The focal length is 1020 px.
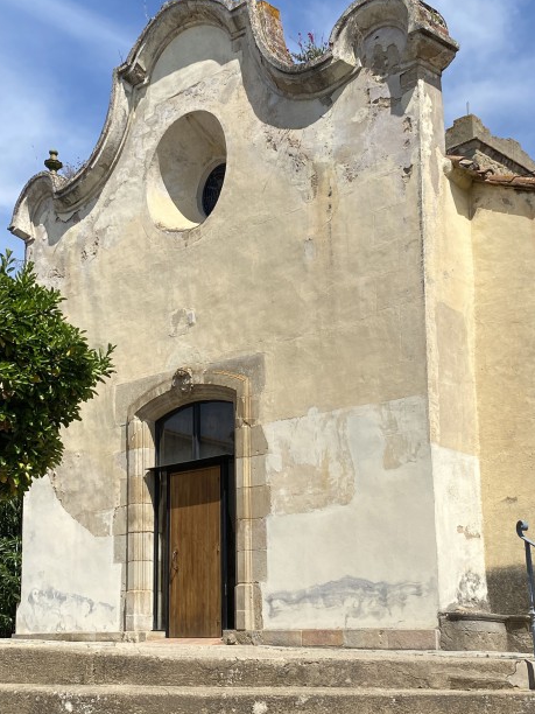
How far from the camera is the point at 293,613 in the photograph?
10.5 m

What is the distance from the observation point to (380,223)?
10.6 meters

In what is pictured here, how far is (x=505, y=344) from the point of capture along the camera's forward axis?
10432 millimetres

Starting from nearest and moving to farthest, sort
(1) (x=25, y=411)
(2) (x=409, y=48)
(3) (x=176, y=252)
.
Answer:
(1) (x=25, y=411) → (2) (x=409, y=48) → (3) (x=176, y=252)

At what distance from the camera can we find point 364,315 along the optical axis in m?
10.5

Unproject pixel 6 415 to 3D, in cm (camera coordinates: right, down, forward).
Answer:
(-215, 49, 846)

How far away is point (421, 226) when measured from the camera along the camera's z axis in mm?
10213

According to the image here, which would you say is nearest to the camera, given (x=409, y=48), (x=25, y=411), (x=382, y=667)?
(x=382, y=667)

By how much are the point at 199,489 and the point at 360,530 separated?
262cm

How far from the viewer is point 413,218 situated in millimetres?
10292

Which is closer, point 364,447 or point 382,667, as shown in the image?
point 382,667

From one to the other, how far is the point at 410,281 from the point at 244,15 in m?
4.55

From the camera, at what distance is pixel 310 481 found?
1065 centimetres

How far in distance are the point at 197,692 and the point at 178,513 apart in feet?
21.4

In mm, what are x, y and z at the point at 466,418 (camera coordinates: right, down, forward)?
(2026, 622, 10316)

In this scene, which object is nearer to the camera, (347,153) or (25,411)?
(25,411)

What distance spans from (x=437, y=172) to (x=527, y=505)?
352 cm

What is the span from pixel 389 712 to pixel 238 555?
17.8 feet

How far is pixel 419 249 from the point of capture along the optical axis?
1018 centimetres

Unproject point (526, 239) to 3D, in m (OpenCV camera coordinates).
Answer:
(2.70, -1.22, 10.54)

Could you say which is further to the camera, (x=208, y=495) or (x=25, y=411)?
(x=208, y=495)

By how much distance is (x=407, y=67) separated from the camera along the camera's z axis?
420 inches

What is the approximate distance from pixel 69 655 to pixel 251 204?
6.71 metres
